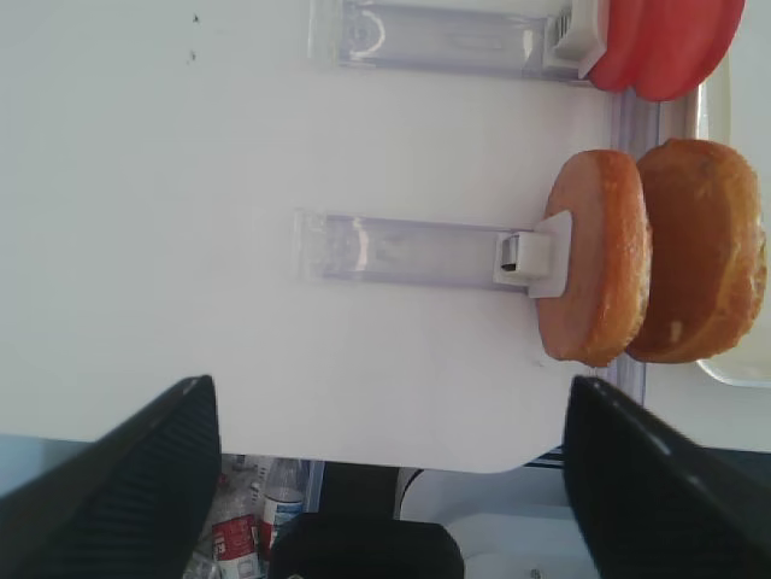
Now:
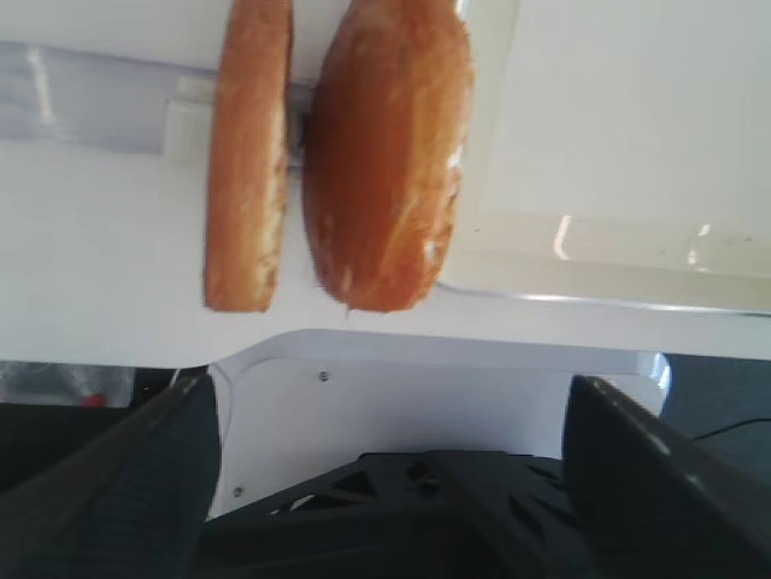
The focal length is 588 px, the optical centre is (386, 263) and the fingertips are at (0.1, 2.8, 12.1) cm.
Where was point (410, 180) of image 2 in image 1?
[733, 233]
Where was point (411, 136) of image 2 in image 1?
[727, 207]
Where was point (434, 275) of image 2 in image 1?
[757, 307]
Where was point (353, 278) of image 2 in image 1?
[683, 326]
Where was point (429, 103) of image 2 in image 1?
[735, 186]
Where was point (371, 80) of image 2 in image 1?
[671, 194]
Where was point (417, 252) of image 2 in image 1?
[745, 285]
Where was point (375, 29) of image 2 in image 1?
[666, 168]
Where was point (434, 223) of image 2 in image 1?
[754, 263]
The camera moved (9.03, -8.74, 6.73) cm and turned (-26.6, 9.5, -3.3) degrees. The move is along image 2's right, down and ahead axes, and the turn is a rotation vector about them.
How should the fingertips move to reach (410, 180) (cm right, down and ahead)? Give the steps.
Same point in image 1: (733, 233)
Lens distortion: small
Corrected for the turn = (733, 233) rotated by (26.6, -9.5, 3.3) degrees = (655, -34)
Parallax in x = 655 - 410 = 245 px
Pixels from centre = 655 - 386 = 269 px
Depth = (focal length * move right - pixels from centre * move ahead) / parallax = (588 * 9.03 - 269 * 6.73) / 245 = (5309.64 - 1810.37) / 245 = 3499.27 / 245 = 14.3 cm
Right of the camera = (x - centre x) * depth / focal length = (410 - 386) * 14.3 / 588 = 0.6 cm
Down from the camera = (y - centre y) * depth / focal length = (180 - 263) * 14.3 / 588 = -2.0 cm
Offset = (right, down, depth) - fingertips = (0.6, -2.0, 14.3) - (0.1, 2.8, 12.1) = (0.5, -4.8, 2.2) cm
Between the fingers? no
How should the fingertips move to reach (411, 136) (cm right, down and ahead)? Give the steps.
Same point in image 1: (727, 207)
Lens distortion: small
Corrected for the turn = (727, 207) rotated by (26.6, -9.5, 3.3) degrees = (658, -66)
Parallax in x = 658 - 411 = 247 px
Pixels from centre = 658 - 386 = 272 px
Depth = (focal length * move right - pixels from centre * move ahead) / parallax = (588 * 9.03 - 272 * 6.73) / 247 = (5309.64 - 1830.56) / 247 = 3479.08 / 247 = 14.1 cm
Right of the camera = (x - centre x) * depth / focal length = (411 - 386) * 14.1 / 588 = 0.6 cm
Down from the camera = (y - centre y) * depth / focal length = (136 - 263) * 14.1 / 588 = -3.0 cm
Offset = (right, down, depth) - fingertips = (0.6, -3.0, 14.1) - (0.1, 2.8, 12.1) = (0.5, -5.8, 2.0) cm
Between the fingers? no
